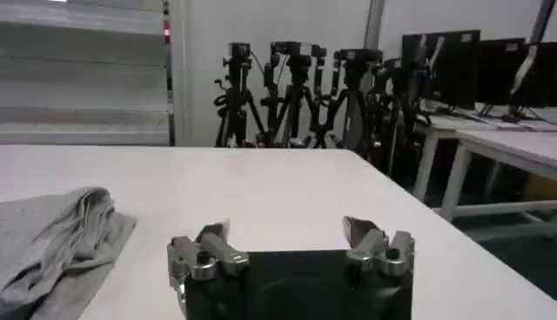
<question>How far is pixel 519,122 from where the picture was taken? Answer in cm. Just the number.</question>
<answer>155.2</answer>
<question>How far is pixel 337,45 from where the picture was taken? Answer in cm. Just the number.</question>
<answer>169.9</answer>
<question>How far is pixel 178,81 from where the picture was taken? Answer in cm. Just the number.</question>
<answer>133.3</answer>
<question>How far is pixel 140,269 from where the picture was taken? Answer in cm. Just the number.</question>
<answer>29.7</answer>
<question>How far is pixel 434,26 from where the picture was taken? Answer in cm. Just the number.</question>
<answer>178.4</answer>
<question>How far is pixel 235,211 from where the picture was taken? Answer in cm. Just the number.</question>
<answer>42.3</answer>
